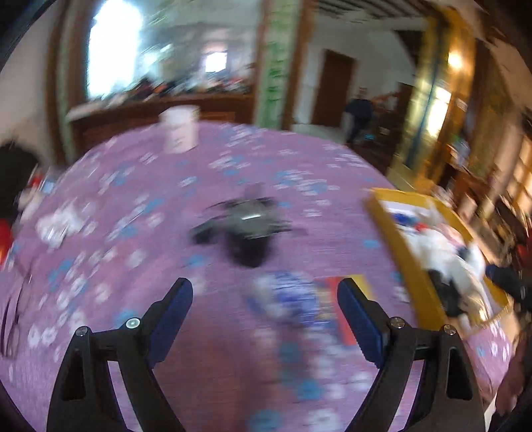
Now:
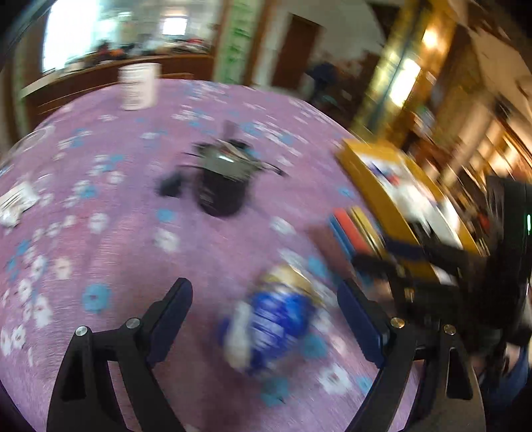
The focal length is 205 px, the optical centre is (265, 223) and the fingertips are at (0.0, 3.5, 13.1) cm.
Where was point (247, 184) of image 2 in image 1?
[271, 238]
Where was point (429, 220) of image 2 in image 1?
[449, 269]
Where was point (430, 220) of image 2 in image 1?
[450, 269]
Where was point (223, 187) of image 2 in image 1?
[246, 244]
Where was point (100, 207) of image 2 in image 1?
[138, 246]
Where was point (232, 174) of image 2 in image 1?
[255, 233]
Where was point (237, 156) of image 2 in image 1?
[259, 215]
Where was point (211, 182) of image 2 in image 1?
[236, 239]
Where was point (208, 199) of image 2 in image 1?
[235, 251]
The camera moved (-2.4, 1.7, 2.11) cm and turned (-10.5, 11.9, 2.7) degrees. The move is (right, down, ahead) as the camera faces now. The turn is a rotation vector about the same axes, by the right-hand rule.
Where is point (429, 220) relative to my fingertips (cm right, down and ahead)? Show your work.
Same point in image 1: (449, 269)
Lens distortion: too large to triangulate
Estimated depth ≈ 21.9 cm
Right of the camera ≈ 23.0 cm
Down from the camera ≈ -0.5 cm
From the fingertips = (right, down, depth) - fingertips = (23.0, -0.5, 21.9) - (0.0, 3.5, 13.1) = (23.0, -4.0, 8.8) cm
Would closing now pinch that exact spot? no
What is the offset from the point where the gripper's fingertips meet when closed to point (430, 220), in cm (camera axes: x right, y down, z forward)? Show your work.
Same point in image 1: (450, 269)
Lens distortion: too large to triangulate
Estimated depth ≈ 21.8 cm
Right of the camera ≈ 23.1 cm
Down from the camera ≈ -0.5 cm
From the fingertips = (right, down, depth) - fingertips = (23.1, -0.5, 21.8) - (0.0, 3.5, 13.1) = (23.1, -4.0, 8.7) cm
Would closing now pinch that exact spot? no
